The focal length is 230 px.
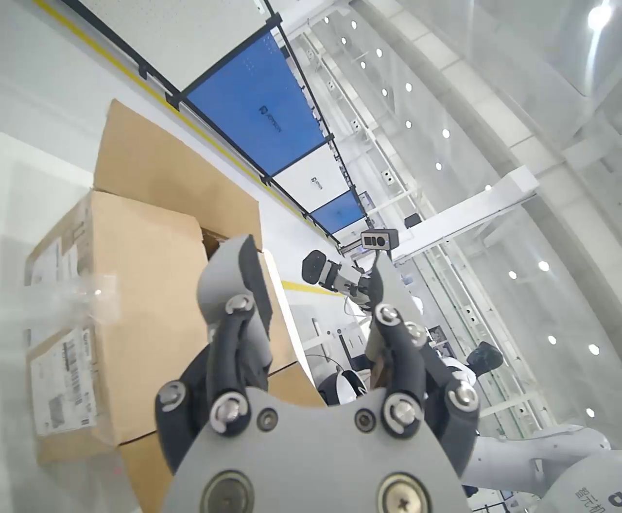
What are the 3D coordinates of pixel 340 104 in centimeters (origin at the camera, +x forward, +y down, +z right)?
(594.6, -397.3, 60.3)

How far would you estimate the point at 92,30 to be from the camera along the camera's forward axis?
1.41 m

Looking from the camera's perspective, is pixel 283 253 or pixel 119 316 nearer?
pixel 119 316

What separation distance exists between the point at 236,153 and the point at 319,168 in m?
1.27

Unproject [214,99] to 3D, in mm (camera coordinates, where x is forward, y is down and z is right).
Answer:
(2167, -1512, -990)

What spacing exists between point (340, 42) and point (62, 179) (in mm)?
7987

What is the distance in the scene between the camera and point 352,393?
1864 mm

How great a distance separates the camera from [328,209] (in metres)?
4.79

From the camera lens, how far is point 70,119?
1077 mm

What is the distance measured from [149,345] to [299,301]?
2.52m

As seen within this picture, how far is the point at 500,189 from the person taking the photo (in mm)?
3419

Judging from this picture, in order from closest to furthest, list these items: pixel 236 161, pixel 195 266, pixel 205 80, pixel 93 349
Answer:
pixel 93 349 < pixel 195 266 < pixel 205 80 < pixel 236 161

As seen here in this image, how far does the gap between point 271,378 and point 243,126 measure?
110.99 inches

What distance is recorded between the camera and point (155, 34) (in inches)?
61.89

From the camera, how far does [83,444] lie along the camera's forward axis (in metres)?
0.16

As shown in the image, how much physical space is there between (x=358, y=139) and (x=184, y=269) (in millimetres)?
6525

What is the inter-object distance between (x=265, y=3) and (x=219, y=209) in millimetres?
2263

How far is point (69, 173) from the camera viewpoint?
35.5 centimetres

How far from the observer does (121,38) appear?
4.946 ft

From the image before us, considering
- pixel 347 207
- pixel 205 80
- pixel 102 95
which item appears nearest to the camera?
pixel 102 95

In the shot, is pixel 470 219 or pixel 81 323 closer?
pixel 81 323

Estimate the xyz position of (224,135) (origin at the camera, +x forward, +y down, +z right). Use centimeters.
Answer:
(254.5, -135.2, -103.2)
